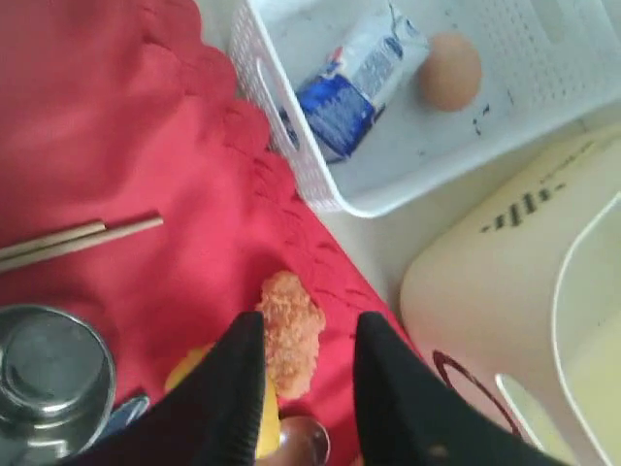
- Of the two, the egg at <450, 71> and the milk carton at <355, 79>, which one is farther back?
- the egg
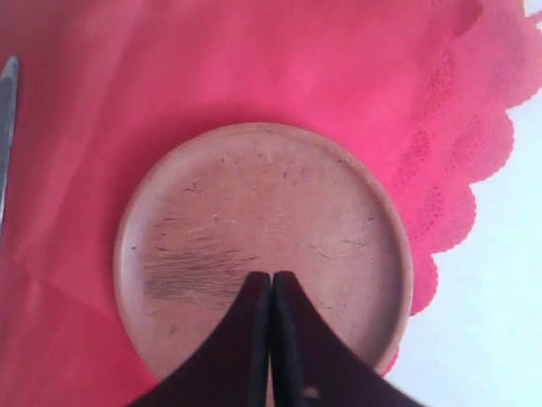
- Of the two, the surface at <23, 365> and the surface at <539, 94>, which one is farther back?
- the surface at <23, 365>
